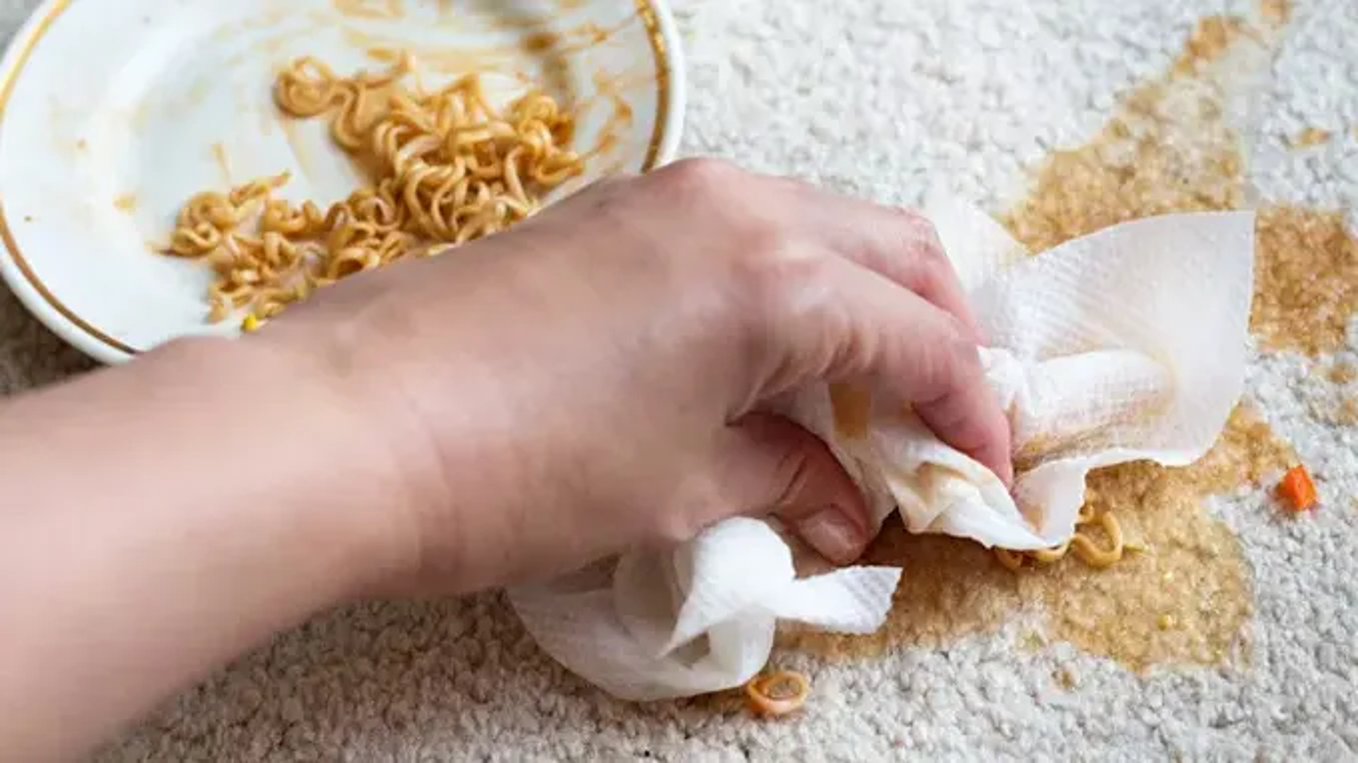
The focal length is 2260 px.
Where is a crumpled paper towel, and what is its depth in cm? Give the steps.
Position in the image: (1061, 400)
Opposite edges: (582, 676), (1253, 256)
Size in pixels = √((1253 − 582)² + (676 − 256)²) = 792 px
Actual size ≈ 19.0 cm
Distance from the camera = focal length × actual size / size in pixels = 2260 × 19.0 / 792 = 54.2 cm
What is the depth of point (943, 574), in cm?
54.8
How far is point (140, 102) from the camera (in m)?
0.665
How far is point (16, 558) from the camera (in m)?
0.404
